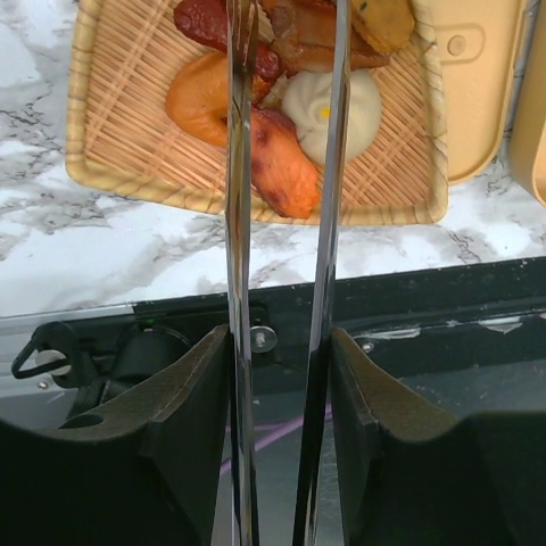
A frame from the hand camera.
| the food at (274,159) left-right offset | Left by 0.8 centimetres |
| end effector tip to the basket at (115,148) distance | 18.5 centimetres |
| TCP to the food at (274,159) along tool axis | 13.9 centimetres |
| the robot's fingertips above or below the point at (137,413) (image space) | Above |
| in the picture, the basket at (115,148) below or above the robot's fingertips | Above |
